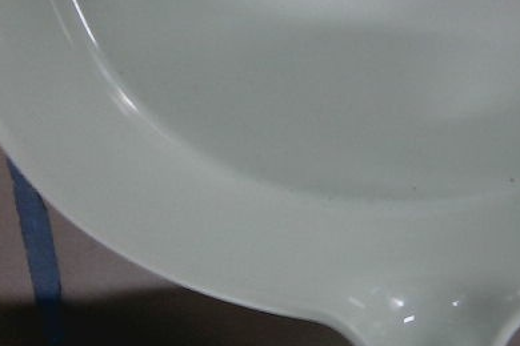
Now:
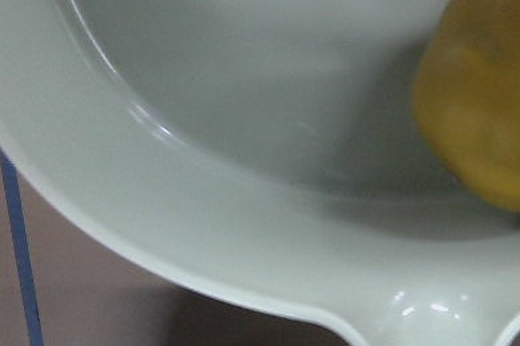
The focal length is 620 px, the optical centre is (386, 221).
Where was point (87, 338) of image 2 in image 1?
out of view
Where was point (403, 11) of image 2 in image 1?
out of view
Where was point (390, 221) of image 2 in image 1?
out of view
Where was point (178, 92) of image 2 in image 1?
out of view
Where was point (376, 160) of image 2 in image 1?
out of view
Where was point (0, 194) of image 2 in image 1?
out of view
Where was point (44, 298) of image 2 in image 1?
out of view
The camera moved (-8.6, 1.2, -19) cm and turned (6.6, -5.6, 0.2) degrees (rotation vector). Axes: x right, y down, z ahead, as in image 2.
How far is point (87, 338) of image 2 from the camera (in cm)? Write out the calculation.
In image 1: out of view, so can't triangulate
Depth ≈ 43.7 cm
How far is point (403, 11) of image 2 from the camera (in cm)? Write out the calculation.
In image 1: out of view, so can't triangulate
Depth ≈ 17.8 cm
